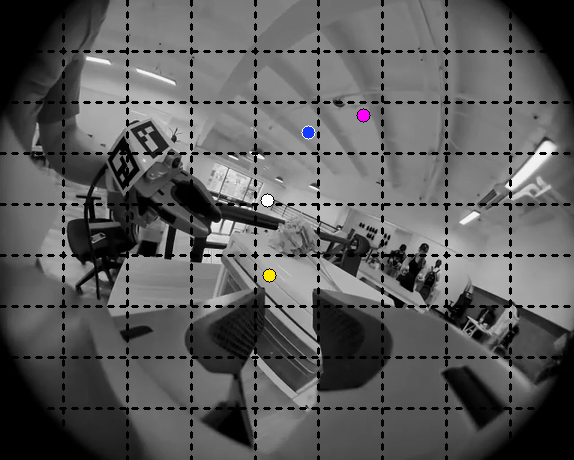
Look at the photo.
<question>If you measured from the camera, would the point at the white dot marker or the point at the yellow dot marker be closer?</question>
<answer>The point at the yellow dot marker sits closer.</answer>
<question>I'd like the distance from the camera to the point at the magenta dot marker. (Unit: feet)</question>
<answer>8.1 ft, roughly.</answer>
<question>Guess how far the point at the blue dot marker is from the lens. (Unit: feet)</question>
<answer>14.3 ft.</answer>
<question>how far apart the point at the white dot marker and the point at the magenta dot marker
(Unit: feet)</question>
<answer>Close to 22.3 ft.</answer>
